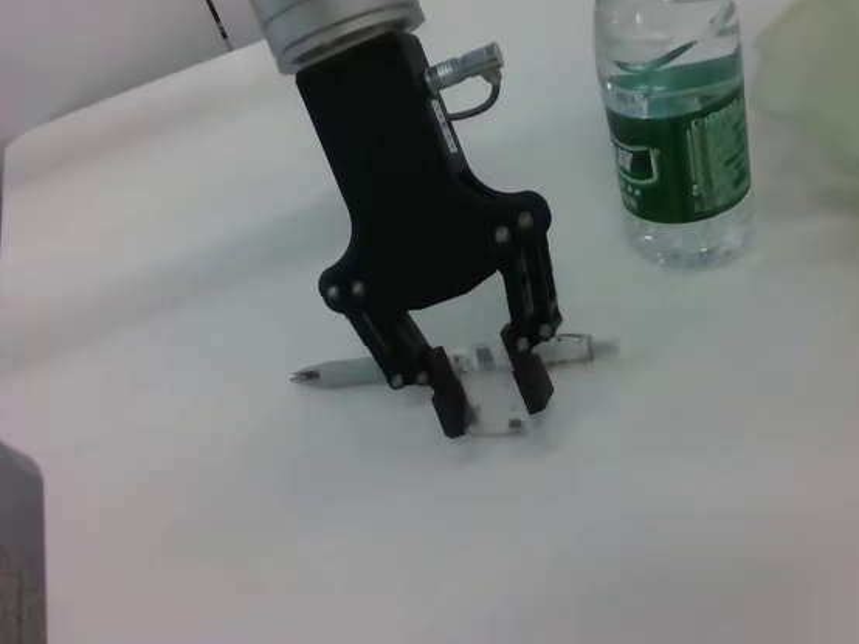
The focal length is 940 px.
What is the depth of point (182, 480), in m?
0.399
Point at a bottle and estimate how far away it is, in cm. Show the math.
Pixel: (670, 69)
Edge pixels: (602, 87), (741, 76)
Apparent span = √((741 - 602)² + (87 - 76)²) = 139 px
Physical span ≈ 5.6 cm
Distance = focal length · physical span / apparent span = 940 · 5.6 / 139 = 37.9 cm
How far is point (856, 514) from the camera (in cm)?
31.2
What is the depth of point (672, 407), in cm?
36.9
